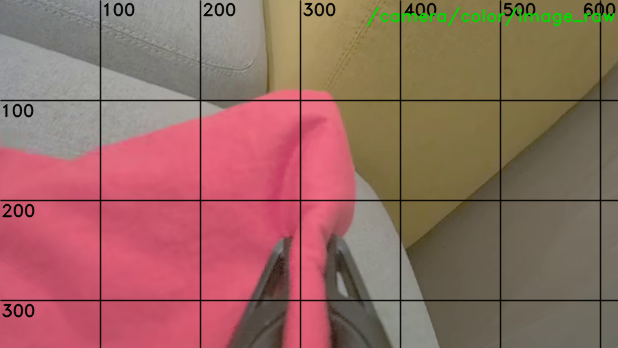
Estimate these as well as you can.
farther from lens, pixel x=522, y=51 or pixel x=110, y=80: pixel x=522, y=51
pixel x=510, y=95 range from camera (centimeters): 43.8
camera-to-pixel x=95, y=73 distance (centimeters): 28.4
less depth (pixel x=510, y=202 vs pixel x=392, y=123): pixel x=392, y=123
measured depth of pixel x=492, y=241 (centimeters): 52.9
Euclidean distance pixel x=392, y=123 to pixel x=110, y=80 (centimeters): 29.0
